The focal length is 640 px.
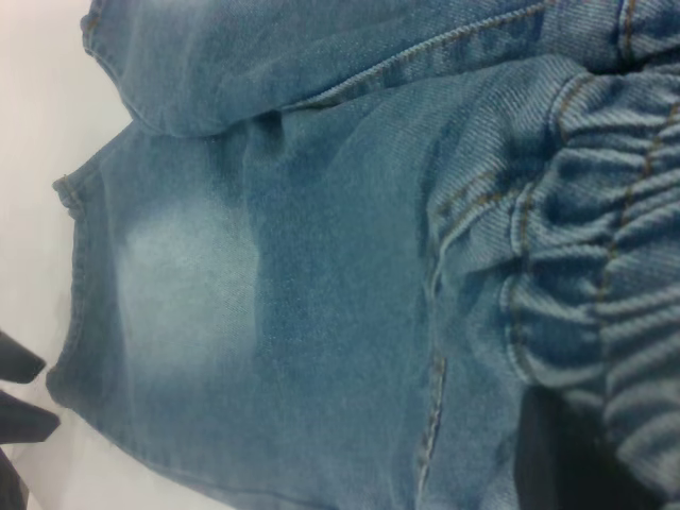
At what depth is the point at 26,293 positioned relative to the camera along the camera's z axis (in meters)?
0.592

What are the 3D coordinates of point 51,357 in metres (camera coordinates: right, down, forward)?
(-0.232, 0.079, 0.537)

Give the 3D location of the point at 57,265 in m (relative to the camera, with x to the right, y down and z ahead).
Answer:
(-0.228, 0.003, 0.538)

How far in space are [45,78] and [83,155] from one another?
0.132 meters

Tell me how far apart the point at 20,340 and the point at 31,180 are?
0.148 m

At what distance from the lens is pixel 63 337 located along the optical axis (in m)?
0.521

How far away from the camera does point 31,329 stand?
22.71 inches

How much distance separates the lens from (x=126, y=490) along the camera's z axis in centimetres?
42.5

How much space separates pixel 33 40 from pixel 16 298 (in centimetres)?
24.5

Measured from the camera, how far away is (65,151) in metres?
0.541

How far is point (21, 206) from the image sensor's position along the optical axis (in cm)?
61.7

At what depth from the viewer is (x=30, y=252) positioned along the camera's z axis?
0.591m

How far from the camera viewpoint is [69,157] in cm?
53.2

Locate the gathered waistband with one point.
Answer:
(607, 266)

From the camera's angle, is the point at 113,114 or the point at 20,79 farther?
the point at 20,79
